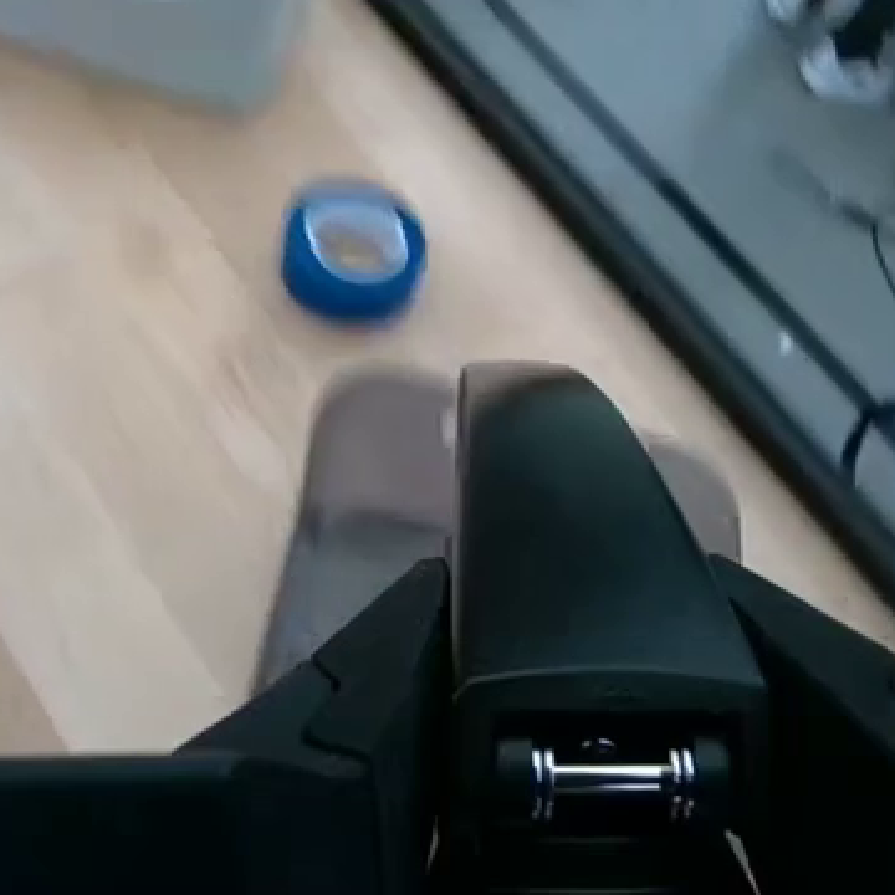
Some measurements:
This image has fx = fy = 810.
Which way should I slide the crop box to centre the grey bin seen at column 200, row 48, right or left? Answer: left
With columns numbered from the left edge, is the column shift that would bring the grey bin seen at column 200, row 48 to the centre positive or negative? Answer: positive
